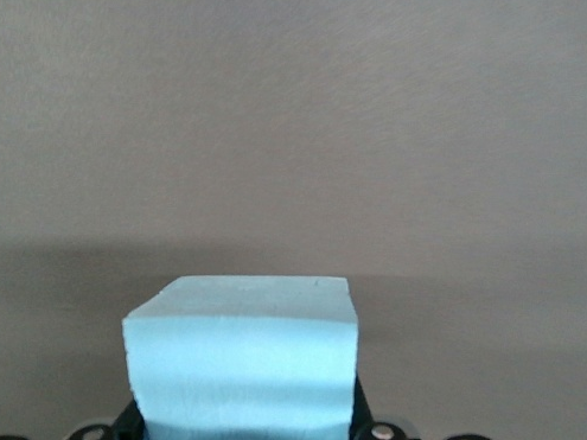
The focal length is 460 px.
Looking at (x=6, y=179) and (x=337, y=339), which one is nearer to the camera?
(x=337, y=339)

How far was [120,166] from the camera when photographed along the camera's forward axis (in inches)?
8.62

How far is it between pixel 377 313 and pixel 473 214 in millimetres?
70

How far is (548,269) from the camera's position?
242 millimetres

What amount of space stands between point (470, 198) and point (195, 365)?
0.554 ft

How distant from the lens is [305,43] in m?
0.217

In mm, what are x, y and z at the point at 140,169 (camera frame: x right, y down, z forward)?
(-74, -25, 220)

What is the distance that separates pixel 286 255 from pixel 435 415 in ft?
0.401

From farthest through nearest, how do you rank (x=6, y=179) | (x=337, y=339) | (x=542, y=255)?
1. (x=542, y=255)
2. (x=6, y=179)
3. (x=337, y=339)

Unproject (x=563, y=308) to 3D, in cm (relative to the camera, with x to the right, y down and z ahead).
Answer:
(14.3, 4.7, 24.5)

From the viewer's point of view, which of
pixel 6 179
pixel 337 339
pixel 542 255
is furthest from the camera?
pixel 542 255

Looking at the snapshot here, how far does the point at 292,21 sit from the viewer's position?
0.216 m

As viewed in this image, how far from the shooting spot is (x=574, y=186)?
0.775 ft

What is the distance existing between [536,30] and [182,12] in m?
0.167

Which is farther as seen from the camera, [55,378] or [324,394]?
[55,378]

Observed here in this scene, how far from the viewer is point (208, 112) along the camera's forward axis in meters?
0.219

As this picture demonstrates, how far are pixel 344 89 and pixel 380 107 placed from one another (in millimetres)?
19

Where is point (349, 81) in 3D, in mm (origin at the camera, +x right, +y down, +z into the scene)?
(26, -66, 221)

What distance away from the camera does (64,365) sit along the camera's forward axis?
0.231 meters

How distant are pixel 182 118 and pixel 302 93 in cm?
5.9

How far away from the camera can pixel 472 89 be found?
0.741 ft

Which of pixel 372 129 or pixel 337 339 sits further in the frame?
pixel 372 129

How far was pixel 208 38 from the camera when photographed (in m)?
0.214
